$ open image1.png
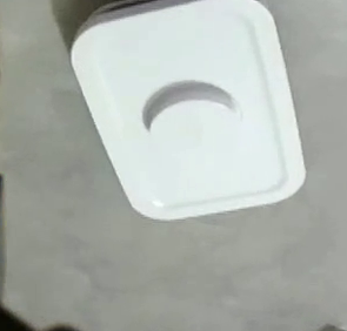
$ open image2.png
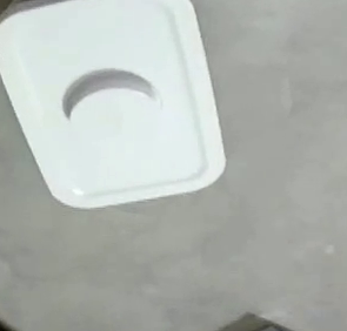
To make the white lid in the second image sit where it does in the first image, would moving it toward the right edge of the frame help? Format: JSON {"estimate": "yes"}
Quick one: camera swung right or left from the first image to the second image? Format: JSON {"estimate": "right"}
